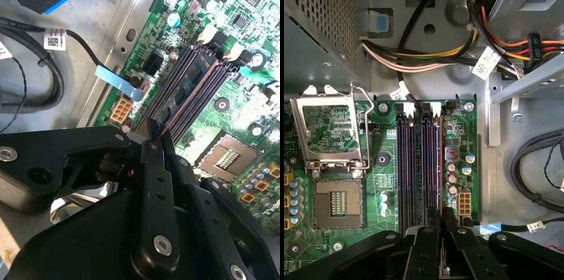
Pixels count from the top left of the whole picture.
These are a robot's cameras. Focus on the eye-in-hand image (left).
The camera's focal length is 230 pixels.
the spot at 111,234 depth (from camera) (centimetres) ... 7
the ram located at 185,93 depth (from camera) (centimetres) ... 17
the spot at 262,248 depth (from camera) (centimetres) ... 8
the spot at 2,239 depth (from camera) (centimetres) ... 6
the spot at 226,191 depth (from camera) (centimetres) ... 11
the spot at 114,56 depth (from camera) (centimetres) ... 17
